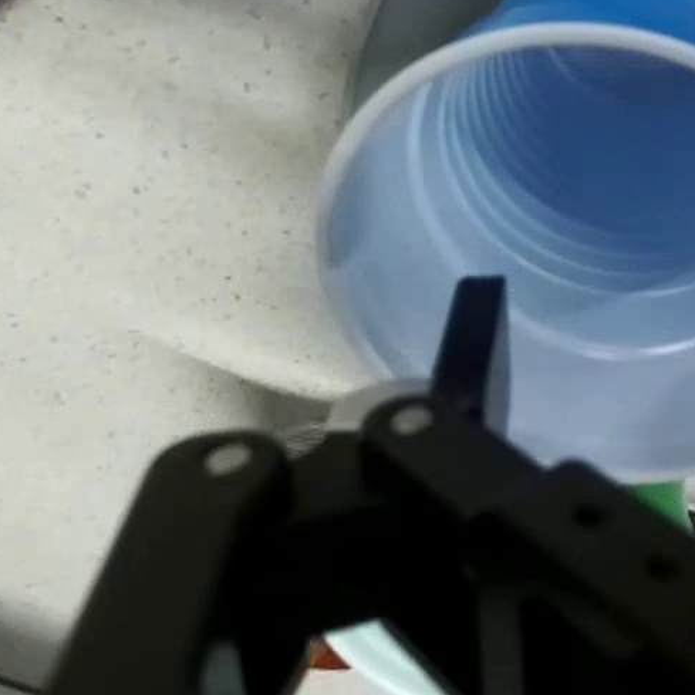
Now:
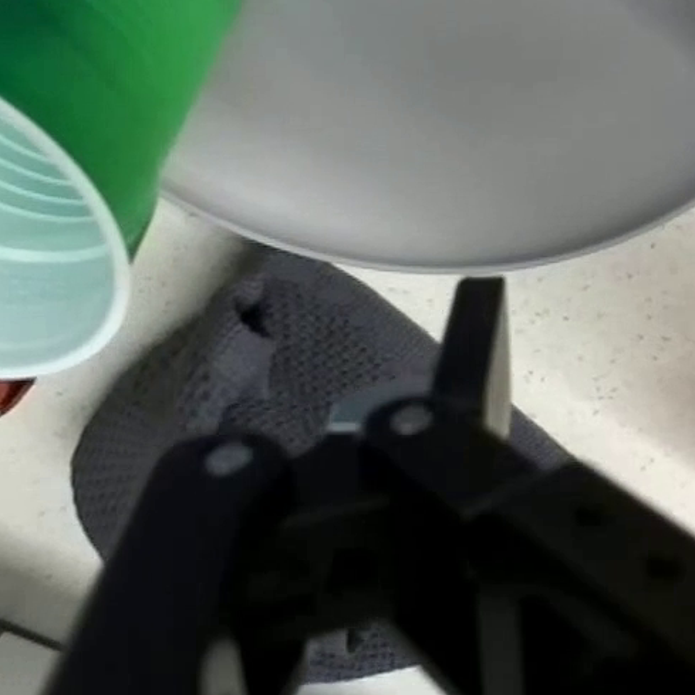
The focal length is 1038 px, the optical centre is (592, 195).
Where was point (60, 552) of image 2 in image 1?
out of view
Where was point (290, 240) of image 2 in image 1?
out of view
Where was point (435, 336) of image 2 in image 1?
out of view
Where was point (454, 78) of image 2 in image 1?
out of view
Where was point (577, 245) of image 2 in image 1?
out of view
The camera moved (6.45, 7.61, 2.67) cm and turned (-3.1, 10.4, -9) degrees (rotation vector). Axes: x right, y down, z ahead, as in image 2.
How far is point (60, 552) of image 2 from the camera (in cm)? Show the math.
Same point in image 1: out of view, so can't triangulate
Depth ≈ 50.4 cm
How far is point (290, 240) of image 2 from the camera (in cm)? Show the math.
Same point in image 1: out of view, so can't triangulate
Depth ≈ 35.0 cm
